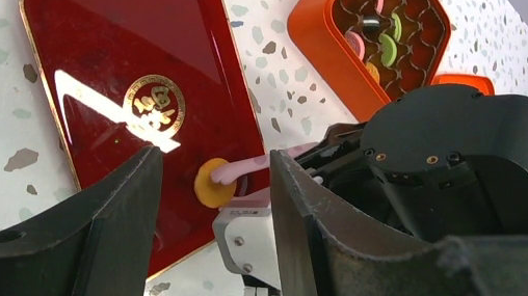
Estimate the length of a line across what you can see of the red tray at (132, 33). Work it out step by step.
Actual size ~ 16.2 cm
Edge pixels: (60, 133), (242, 75)
Apparent size = sqrt((242 - 60)**2 + (133 - 75)**2) = 191 px
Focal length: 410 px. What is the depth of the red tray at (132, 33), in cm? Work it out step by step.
Depth = focal length * actual size / apparent size = 410 * 16.2 / 191 = 34.8 cm
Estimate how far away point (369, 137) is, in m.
0.184
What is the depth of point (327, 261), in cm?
5.9
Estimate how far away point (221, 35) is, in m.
0.373
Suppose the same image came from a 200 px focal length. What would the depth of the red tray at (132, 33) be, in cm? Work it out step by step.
Depth = focal length * actual size / apparent size = 200 * 16.2 / 191 = 17.0 cm
